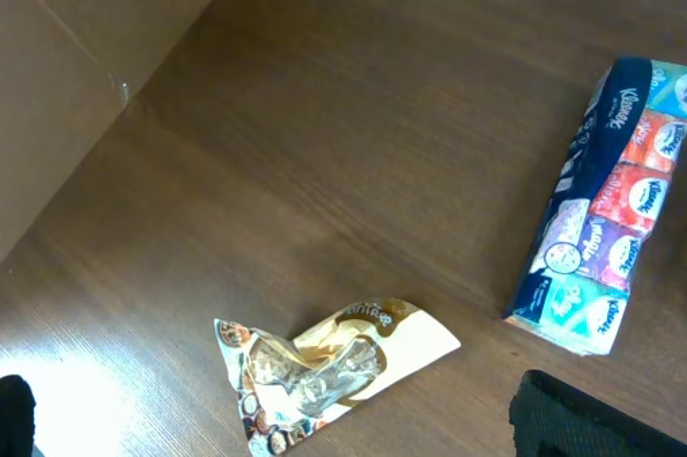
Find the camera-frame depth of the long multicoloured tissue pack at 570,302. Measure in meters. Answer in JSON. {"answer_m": 0.350}
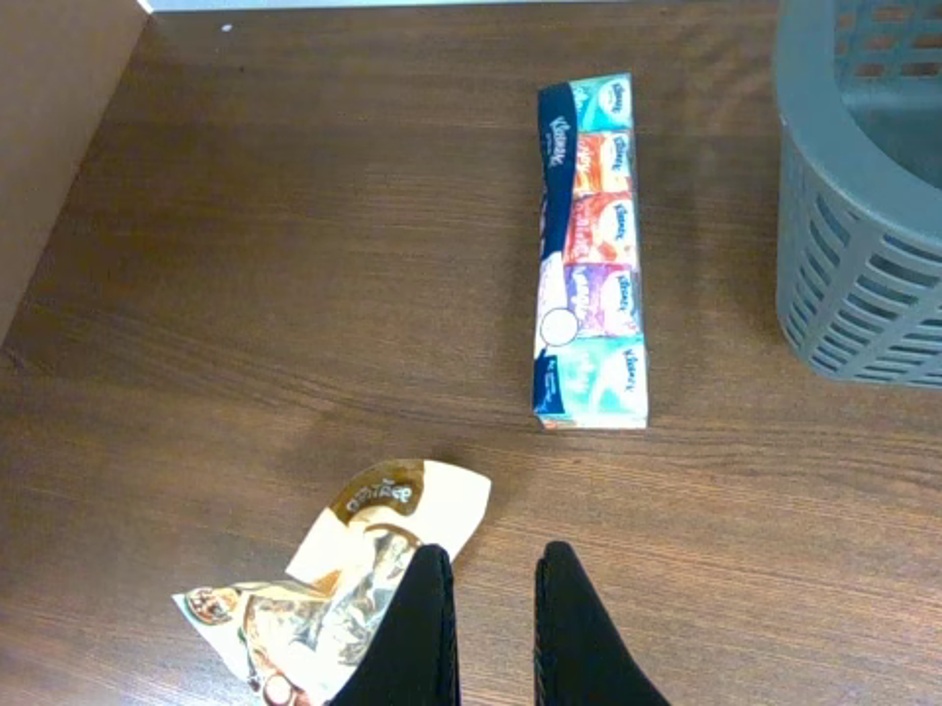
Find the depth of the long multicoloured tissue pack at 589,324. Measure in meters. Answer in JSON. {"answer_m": 0.425}
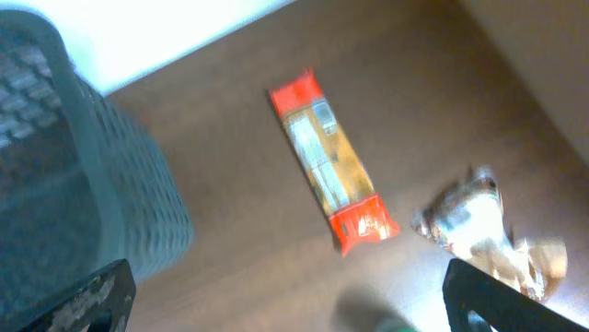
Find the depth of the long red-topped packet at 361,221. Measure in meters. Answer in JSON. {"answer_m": 0.452}
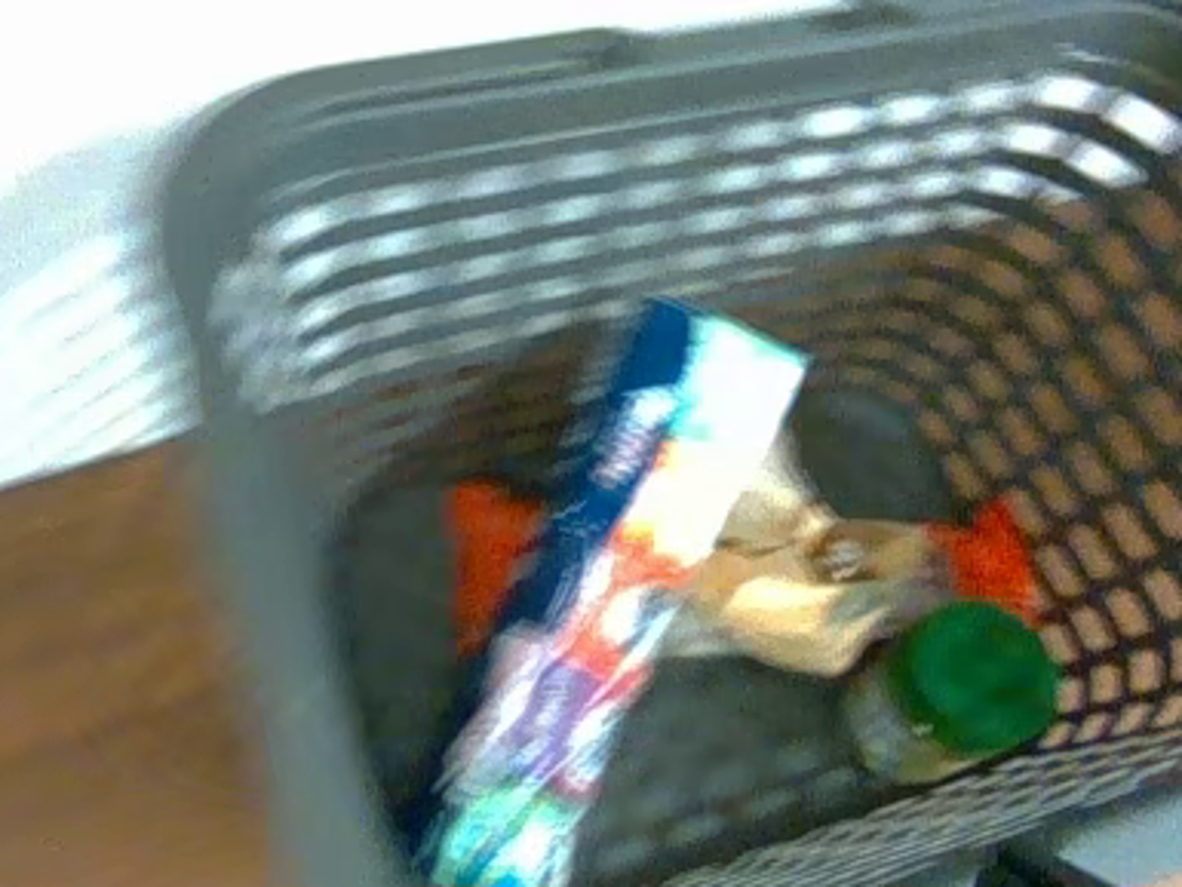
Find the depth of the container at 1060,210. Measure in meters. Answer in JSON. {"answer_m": 0.444}
